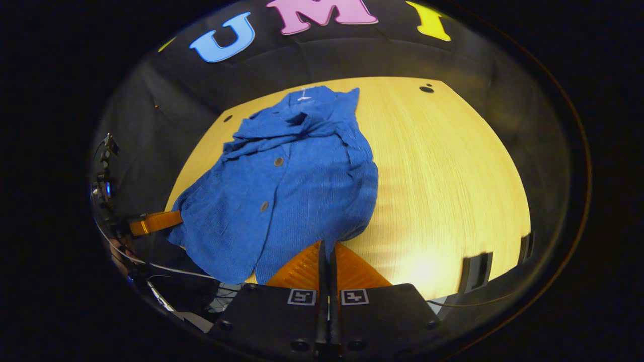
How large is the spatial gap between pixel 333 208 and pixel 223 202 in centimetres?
24.1

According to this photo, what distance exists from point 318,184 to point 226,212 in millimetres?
207

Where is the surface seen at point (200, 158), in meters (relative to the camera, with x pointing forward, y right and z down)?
(0.480, -0.480, -0.122)

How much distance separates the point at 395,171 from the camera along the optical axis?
0.261 m

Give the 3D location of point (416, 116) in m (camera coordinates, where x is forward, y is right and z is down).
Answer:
(0.320, 0.230, -0.197)

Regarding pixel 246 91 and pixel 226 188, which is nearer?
pixel 226 188

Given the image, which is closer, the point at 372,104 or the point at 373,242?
the point at 373,242

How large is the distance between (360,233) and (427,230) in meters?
0.107

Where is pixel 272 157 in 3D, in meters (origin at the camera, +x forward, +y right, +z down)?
(0.328, -0.111, -0.070)

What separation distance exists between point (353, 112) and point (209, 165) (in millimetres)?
474

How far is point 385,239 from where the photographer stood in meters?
0.210

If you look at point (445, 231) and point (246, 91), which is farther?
point (246, 91)

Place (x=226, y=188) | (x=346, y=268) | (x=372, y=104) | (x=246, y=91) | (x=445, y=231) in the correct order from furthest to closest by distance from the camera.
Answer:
(x=246, y=91) → (x=372, y=104) → (x=226, y=188) → (x=445, y=231) → (x=346, y=268)

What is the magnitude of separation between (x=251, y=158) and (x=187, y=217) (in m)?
0.255

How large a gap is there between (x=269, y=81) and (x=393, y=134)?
2.058 ft

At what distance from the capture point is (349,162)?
11.11 inches

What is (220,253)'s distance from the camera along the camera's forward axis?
235 millimetres

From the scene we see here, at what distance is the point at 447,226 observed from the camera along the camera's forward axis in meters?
0.189

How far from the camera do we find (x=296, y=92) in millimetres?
498

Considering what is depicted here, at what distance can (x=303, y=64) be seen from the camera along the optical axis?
0.476 meters

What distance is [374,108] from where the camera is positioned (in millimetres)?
367

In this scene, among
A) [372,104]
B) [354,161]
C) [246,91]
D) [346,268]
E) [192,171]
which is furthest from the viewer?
[246,91]

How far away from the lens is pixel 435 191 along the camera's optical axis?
0.731 feet
